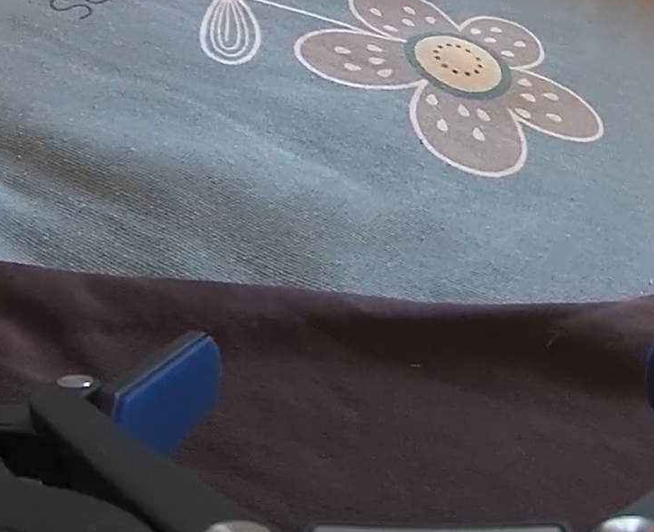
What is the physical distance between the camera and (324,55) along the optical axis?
0.351 meters

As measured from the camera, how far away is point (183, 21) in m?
0.345

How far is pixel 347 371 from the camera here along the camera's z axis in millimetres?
223

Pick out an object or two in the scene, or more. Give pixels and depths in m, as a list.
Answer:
- bed (533,206): 0.300 m

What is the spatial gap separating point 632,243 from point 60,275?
0.811ft

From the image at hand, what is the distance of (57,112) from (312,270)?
13.8cm

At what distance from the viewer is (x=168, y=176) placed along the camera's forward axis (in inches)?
10.47

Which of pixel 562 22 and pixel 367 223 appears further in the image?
pixel 562 22

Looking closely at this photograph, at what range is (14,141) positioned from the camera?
265 mm

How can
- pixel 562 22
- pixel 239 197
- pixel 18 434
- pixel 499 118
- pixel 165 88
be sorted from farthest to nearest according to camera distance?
pixel 562 22 > pixel 499 118 > pixel 165 88 > pixel 239 197 > pixel 18 434

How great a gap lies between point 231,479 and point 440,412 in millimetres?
72

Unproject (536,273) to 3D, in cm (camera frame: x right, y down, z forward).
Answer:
(8.6, 0.4, 27.0)

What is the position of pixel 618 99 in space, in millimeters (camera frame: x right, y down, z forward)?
(179, -101, 379)

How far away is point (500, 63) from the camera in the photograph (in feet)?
1.235

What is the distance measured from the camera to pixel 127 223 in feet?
0.819

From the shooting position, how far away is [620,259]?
0.932 ft

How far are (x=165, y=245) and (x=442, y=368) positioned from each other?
10.9 centimetres

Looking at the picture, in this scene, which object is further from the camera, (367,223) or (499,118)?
(499,118)
